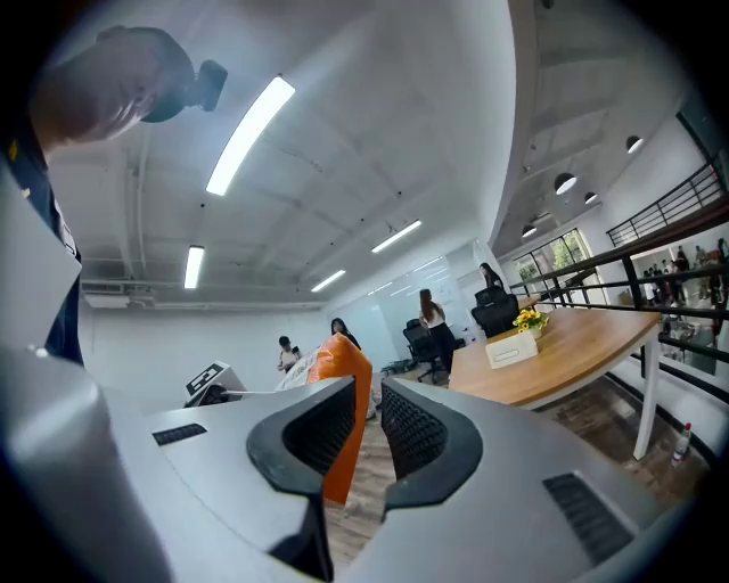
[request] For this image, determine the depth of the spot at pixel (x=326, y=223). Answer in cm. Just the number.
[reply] 362.7
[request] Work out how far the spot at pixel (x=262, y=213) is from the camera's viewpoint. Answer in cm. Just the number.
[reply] 272.1
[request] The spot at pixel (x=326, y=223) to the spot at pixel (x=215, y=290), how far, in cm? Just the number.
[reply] 295.1
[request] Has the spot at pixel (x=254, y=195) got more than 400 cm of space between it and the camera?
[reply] no
